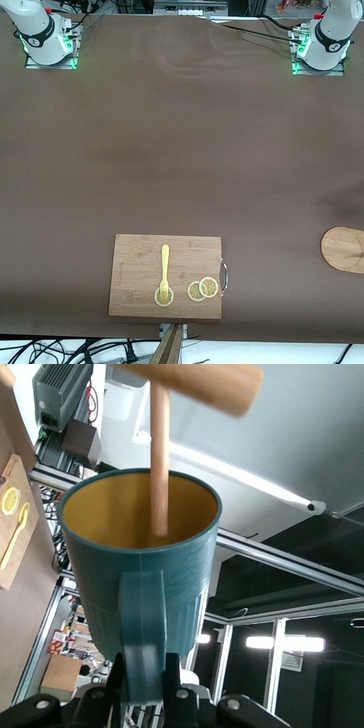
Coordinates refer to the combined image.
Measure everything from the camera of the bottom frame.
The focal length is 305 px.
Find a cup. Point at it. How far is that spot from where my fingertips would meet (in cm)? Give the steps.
Where the fingertips would meet: pixel (147, 669), depth ≈ 16.4 cm
Cup: pixel (140, 584), depth ≈ 11.9 cm
Ahead = object depth - fingertip depth = 11.9 - 16.4 = -4.5 cm
Right of the fingertips ≈ 0.0 cm
Down from the fingertips ≈ -5.1 cm
Straight-line distance = √(ahead² + right² + down²) = √((-4.5)² + 0.0² + (-5.1)²) = 6.8 cm
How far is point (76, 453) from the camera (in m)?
0.783
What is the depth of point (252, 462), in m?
2.981
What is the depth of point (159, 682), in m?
0.133
